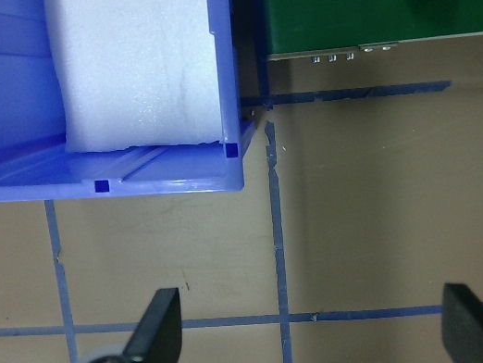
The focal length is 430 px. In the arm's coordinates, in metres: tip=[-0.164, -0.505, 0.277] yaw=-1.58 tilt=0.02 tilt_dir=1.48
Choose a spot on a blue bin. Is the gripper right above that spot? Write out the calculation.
Blue bin: at (24, 163)
Going straight down, the gripper lands at: (293, 167)
Error right in the image ≈ -0.224 m
Error up in the image ≈ 0.023 m
Image right, in the arm's axes = (cos(yaw), sin(yaw)) = (cos(-1.58), sin(-1.58)) = (-0.009, -1.000)
Image up, in the arm's axes = (-sin(yaw), cos(yaw)) = (1.000, -0.009)
Move = error right × image right + error up × image up = -0.224 × (-0.009, -1.000) + 0.023 × (1.000, -0.009) = (0.025, 0.224) m
Target = tip + move = (-0.164, -0.505) + (0.025, 0.224) = (-0.139, -0.281) m
Distance to move = √(0.025² + 0.224²) = 0.225 m
Lined up (within 0.02 m)? 0.225 ≥ 0.02, so no
